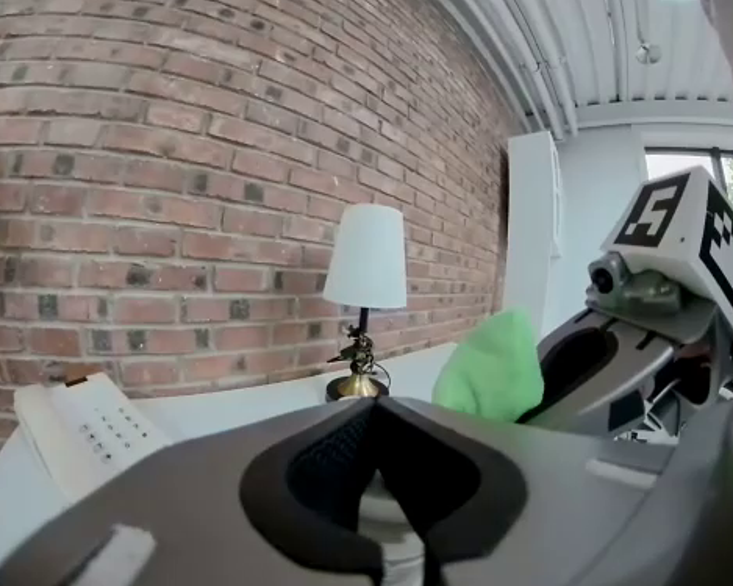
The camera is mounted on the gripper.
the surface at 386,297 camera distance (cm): 38.9
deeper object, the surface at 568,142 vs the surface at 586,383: surface at 568,142
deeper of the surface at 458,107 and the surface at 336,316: surface at 458,107
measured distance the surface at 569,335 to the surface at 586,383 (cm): 5.8
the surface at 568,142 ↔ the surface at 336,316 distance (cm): 303.8
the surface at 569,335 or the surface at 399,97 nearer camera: surface at 569,335
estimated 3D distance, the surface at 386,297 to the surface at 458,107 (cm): 110.6
